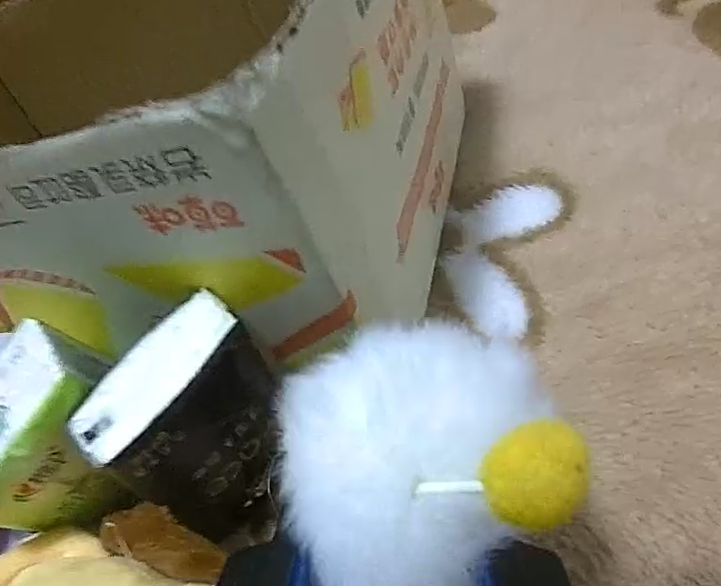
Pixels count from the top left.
How far off is the round white pom-pom toy at 406,468 from whoever took this picture?
3 inches.
How far off is the spot at 358,91 from whoever took this picture?
5 inches.
How far off is the spot at 113,335 from whoever took this picture?
7 inches.
How far off is the spot at 516,425 from whoever took this picture?
4 inches.
